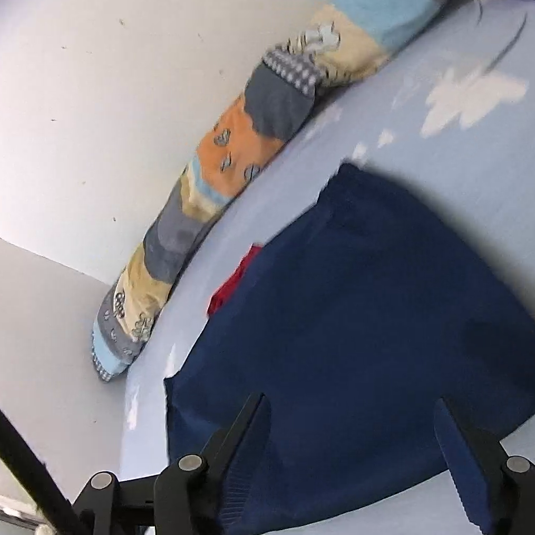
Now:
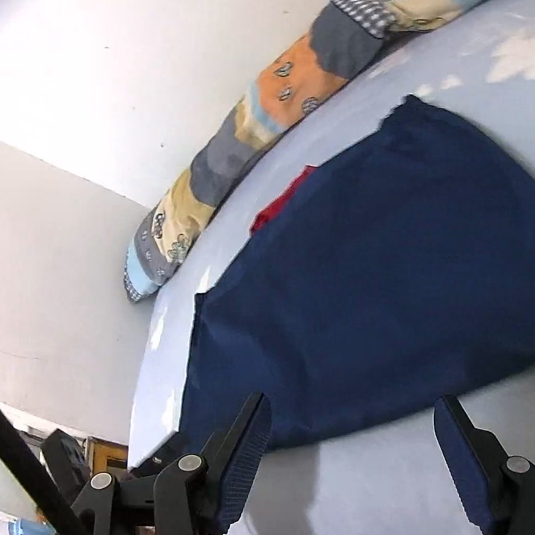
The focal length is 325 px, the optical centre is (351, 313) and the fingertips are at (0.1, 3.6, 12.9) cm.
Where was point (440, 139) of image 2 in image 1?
[379, 209]
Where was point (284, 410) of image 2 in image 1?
[265, 497]
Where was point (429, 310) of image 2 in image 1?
[387, 396]
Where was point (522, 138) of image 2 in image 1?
[460, 197]
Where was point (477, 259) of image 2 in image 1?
[427, 340]
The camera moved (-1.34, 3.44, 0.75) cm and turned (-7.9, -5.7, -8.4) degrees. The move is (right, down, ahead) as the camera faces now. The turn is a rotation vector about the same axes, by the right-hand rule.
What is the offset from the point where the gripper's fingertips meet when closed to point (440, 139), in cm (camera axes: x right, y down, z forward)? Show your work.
Match in image 1: (379, 209)
Lens distortion: too large to triangulate
Depth ≈ 26.8 cm
Right of the camera ≈ 8.5 cm
Down from the camera ≈ -16.6 cm
From the fingertips = (right, down, depth) - fingertips = (8.5, -16.6, 26.8) - (0.1, 3.6, 12.9) = (8.4, -20.2, 13.9) cm
Between the fingers? no
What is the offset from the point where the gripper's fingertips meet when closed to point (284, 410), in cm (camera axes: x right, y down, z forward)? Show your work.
Match in image 1: (265, 497)
Lens distortion: too large to triangulate
Depth ≈ 28.2 cm
Right of the camera ≈ -6.1 cm
Down from the camera ≈ 8.8 cm
From the fingertips = (right, down, depth) - fingertips = (-6.1, 8.8, 28.2) - (0.1, 3.6, 12.9) = (-6.2, 5.2, 15.3) cm
Between the fingers? no
